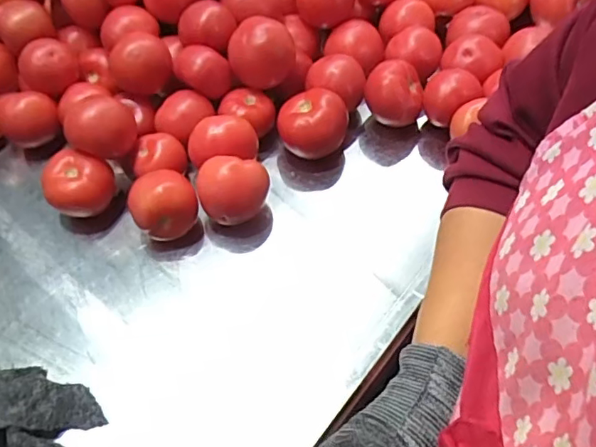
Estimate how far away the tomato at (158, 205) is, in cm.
55.7
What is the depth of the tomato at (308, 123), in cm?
60.8
